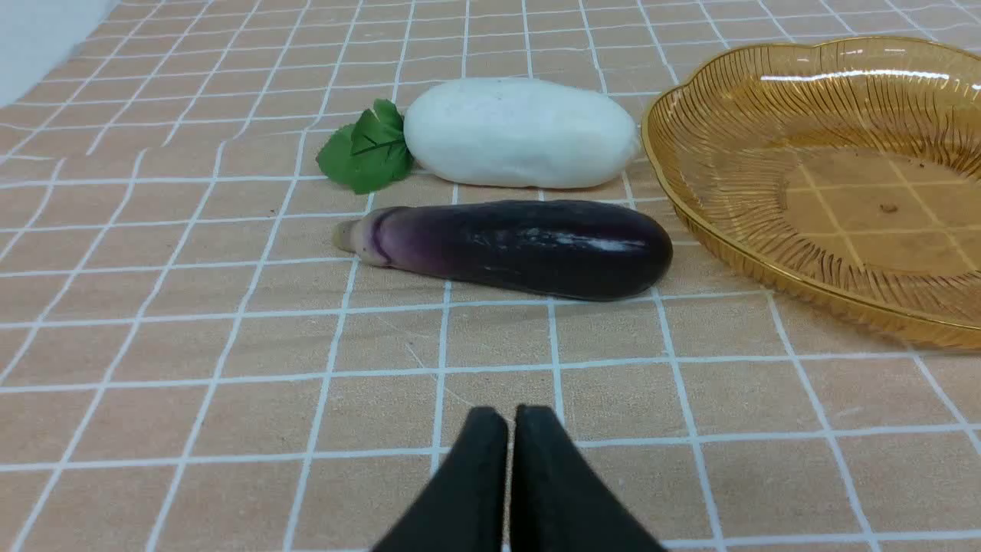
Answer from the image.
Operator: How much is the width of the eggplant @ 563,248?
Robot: 0.04 metres
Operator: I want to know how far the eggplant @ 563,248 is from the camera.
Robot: 0.30 metres
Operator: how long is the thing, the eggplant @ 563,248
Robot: 0.15 metres
